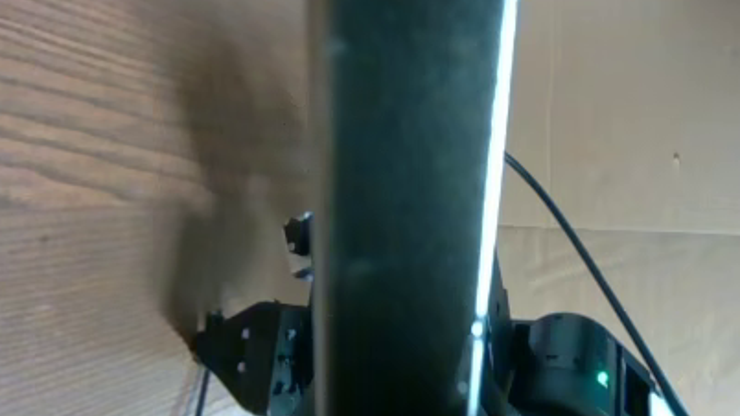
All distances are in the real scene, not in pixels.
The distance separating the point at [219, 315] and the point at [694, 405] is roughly 758 millimeters.
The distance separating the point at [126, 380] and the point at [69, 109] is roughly 168 millimeters.
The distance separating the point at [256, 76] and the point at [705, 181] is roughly 704 millimeters.
